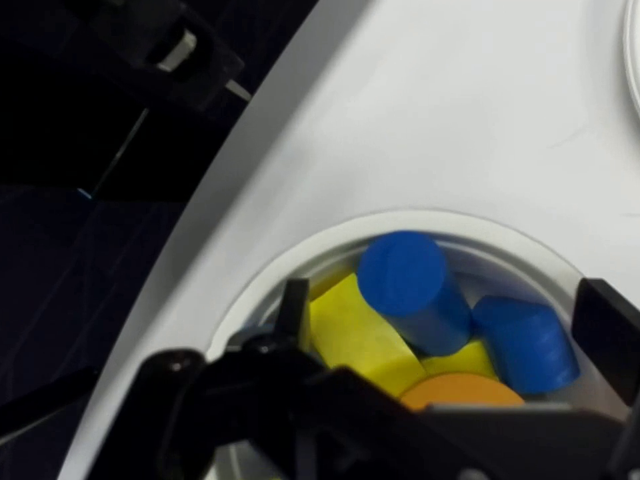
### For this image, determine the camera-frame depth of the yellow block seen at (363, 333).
approximately 18.6 centimeters

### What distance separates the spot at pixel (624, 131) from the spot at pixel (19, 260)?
approximately 115.3 centimeters

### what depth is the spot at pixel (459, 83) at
approximately 21.5 centimeters

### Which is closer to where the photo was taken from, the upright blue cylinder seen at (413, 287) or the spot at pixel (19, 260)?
the upright blue cylinder seen at (413, 287)

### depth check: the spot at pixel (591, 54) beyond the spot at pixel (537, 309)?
yes

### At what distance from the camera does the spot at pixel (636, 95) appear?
approximately 19.6 centimeters

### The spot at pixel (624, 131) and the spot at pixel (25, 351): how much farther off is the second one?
approximately 87.4 centimeters

